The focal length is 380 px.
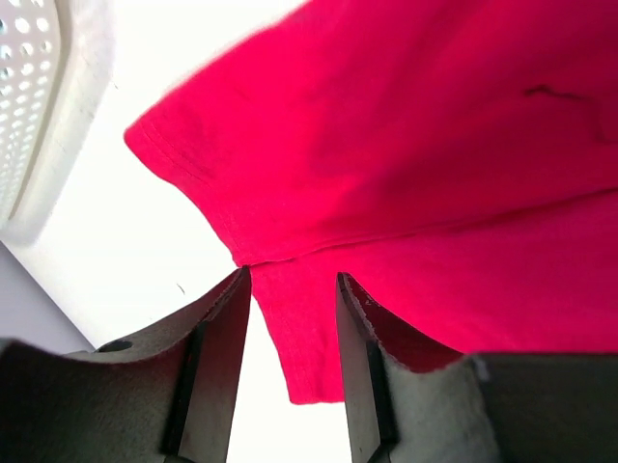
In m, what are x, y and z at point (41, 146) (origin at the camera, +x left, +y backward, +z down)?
(0.200, -0.280, -0.066)

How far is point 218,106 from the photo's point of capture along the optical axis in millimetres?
176

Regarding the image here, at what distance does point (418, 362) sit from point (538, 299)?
132 mm

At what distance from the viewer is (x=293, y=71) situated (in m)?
0.160

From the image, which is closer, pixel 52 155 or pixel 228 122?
pixel 228 122

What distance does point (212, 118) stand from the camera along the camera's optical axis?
17.9 centimetres

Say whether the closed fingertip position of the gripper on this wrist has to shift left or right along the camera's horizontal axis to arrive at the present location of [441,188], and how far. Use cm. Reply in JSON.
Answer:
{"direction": "right", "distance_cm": 6.3}

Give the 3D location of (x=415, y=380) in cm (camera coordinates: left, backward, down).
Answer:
(-1.3, -4.4, 1.7)

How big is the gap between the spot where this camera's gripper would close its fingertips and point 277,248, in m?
0.070

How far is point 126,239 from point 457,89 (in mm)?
254

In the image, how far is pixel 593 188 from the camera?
13.7 cm

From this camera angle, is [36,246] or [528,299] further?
[36,246]

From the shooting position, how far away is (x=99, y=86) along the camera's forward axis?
22.4 cm

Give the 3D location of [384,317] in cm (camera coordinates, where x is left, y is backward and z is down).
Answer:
(-2.0, -9.6, 2.1)

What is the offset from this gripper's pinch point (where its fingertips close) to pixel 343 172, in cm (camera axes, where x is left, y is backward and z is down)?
(-2.3, -2.8, -4.7)

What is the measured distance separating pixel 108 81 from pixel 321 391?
0.235 m

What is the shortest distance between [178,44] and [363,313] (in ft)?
0.539

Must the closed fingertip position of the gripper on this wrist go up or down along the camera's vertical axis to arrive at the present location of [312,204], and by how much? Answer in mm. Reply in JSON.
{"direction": "up", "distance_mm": 33}

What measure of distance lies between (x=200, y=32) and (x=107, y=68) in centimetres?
7.4

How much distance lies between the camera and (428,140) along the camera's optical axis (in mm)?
154

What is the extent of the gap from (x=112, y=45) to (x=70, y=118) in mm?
73

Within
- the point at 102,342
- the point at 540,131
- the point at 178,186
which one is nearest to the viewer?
the point at 540,131

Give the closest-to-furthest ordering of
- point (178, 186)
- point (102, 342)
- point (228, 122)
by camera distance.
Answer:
point (228, 122) < point (178, 186) < point (102, 342)

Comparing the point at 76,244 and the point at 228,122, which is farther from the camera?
the point at 76,244

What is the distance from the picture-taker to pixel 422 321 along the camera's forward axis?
0.652ft

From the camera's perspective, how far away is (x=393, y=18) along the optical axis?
0.451 ft

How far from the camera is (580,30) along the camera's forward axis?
0.385ft
